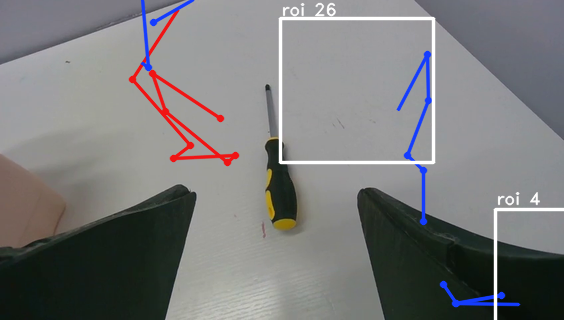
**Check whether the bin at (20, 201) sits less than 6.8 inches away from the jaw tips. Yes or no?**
no

